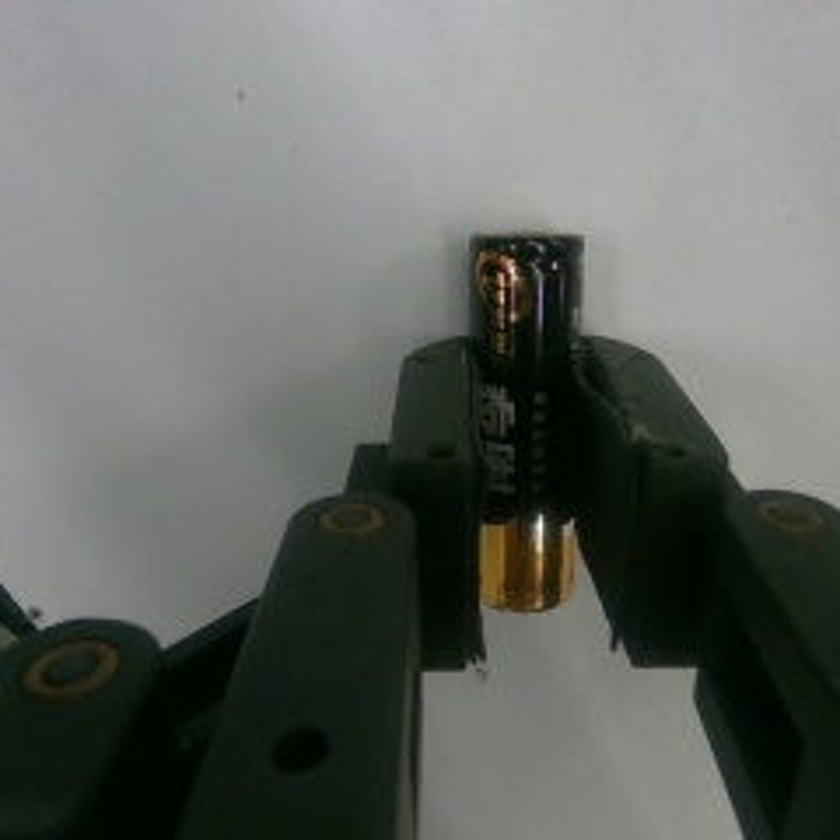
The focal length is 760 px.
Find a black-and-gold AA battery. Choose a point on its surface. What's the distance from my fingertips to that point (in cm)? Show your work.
Where the fingertips would meet: at (527, 464), depth ≈ 11.2 cm
Black-and-gold AA battery: at (526, 267), depth ≈ 8.2 cm
Ahead = object depth - fingertip depth = 8.2 - 11.2 = -3.0 cm
Right of the fingertips ≈ -0.3 cm
Down from the fingertips ≈ -2.3 cm
Straight-line distance = sqrt(ahead^2 + right^2 + down^2) = sqrt((-3.0)^2 + (-0.3)^2 + (-2.3)^2) = 3.8 cm
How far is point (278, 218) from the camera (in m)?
0.100
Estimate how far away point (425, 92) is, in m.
0.096
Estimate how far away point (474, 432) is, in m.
0.081
